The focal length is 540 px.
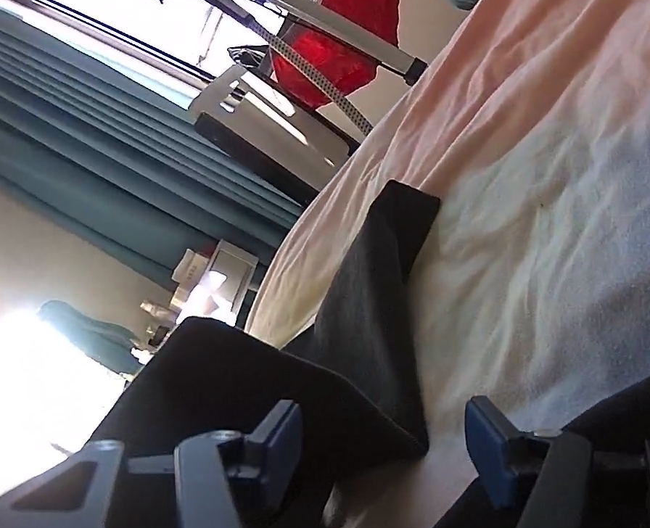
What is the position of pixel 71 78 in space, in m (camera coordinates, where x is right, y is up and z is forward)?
(-0.917, 0.661, 1.705)

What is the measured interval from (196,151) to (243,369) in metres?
1.702

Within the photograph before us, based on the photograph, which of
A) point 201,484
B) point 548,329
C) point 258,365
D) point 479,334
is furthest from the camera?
point 479,334

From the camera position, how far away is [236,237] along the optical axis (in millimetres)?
1999

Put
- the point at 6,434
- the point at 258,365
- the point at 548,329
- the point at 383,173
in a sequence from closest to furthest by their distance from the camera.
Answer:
1. the point at 548,329
2. the point at 258,365
3. the point at 383,173
4. the point at 6,434

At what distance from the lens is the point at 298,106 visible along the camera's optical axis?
1.257m

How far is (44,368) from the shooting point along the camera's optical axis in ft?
5.333

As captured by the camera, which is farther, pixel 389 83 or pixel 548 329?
pixel 389 83

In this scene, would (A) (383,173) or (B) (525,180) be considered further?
(A) (383,173)

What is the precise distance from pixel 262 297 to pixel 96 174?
1584 millimetres

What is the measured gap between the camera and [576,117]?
0.825ft

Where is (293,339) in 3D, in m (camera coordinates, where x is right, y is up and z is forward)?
(-0.030, -0.069, 0.496)

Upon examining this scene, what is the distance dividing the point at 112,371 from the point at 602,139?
1.815m

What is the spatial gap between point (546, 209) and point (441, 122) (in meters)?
0.193

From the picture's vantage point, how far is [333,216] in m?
0.535

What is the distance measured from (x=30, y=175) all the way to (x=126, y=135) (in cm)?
52.0

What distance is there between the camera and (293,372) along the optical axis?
0.742ft

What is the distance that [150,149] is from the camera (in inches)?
72.38

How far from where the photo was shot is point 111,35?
1825 mm

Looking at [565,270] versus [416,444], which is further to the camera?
[416,444]

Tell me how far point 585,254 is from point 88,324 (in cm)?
189.2

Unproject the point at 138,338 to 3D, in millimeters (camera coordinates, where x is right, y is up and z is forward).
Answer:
(-687, -264, 1885)

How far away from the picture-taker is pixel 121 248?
212.8cm
